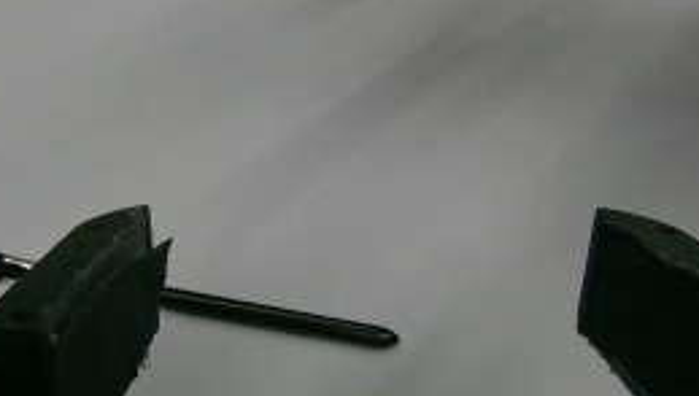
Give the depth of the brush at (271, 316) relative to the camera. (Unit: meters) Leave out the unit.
0.208
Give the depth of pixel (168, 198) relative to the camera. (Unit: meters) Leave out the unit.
0.240
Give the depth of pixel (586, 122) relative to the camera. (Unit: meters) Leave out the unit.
0.291
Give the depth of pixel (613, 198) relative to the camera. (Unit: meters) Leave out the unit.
0.262
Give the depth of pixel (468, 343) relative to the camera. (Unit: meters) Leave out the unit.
0.211
